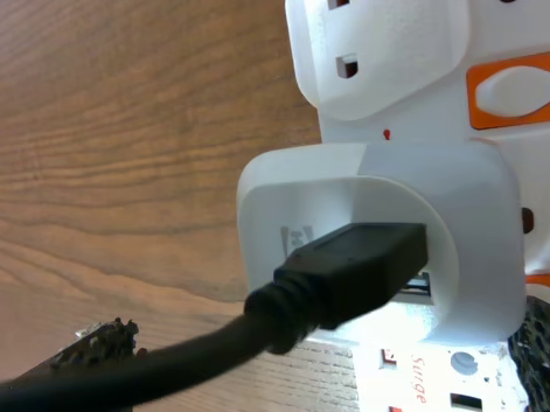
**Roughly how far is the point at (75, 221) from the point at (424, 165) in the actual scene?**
The point at (75, 221) and the point at (424, 165) sit about 24.6 cm from each other.

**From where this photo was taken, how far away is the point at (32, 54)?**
The point at (32, 54) is at a depth of 24.4 cm.

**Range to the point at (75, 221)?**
From the viewpoint of this photo, the point at (75, 221) is 25.9 cm away.

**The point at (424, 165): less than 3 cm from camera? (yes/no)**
no

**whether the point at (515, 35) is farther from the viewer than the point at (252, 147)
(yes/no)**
no

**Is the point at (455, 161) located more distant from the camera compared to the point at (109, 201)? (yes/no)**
no

